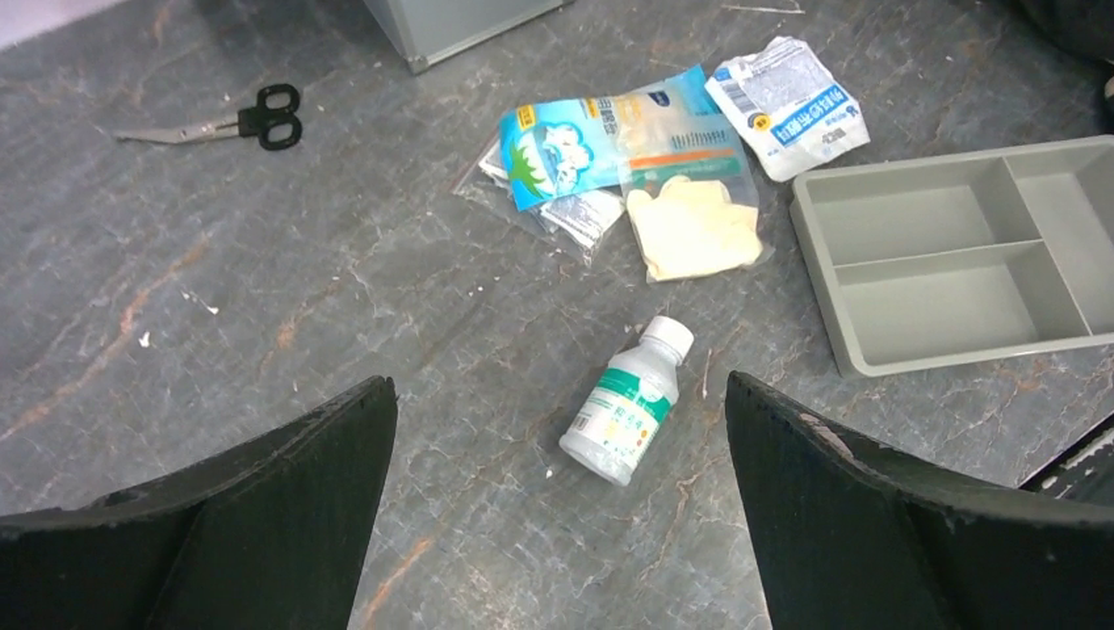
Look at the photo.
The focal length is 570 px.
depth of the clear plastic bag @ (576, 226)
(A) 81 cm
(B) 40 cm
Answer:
B
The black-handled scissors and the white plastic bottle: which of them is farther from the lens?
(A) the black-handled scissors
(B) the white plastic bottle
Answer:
A
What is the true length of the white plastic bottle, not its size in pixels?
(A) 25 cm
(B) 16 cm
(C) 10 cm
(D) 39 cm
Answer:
C
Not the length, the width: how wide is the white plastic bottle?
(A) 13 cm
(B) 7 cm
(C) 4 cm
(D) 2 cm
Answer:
C
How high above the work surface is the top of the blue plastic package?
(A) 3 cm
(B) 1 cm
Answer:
A
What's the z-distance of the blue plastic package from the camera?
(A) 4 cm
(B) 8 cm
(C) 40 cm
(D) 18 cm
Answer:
C
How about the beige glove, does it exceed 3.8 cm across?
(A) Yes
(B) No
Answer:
A
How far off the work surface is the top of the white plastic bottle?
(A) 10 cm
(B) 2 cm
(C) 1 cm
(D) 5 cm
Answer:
D
